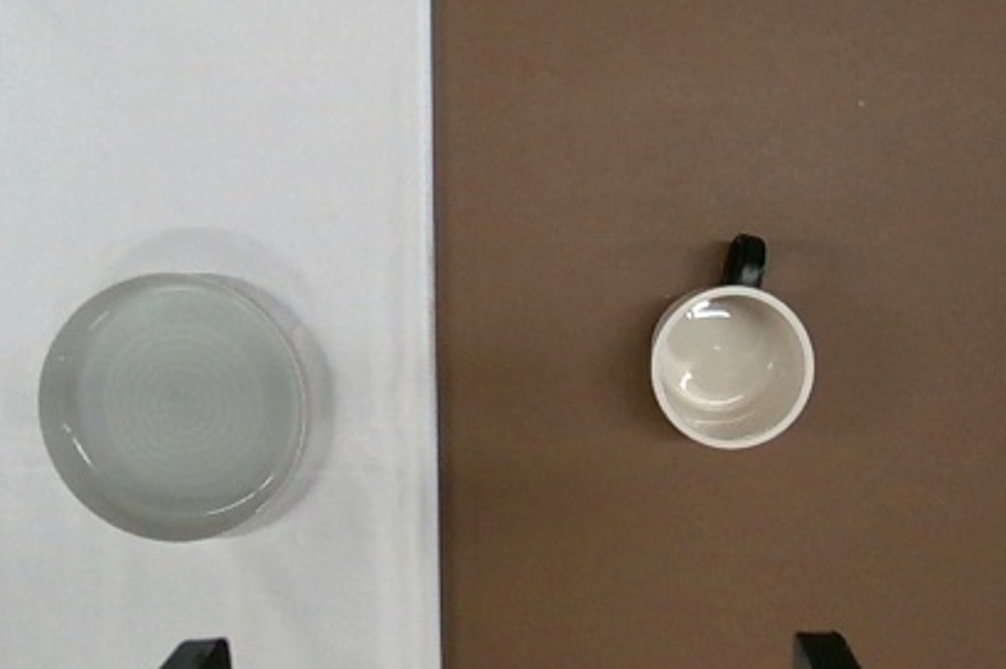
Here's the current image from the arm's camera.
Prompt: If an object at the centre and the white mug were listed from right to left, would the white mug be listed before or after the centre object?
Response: Before

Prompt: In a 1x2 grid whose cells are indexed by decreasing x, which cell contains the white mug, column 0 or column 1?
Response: Column 0

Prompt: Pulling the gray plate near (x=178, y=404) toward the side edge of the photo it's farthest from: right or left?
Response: Right

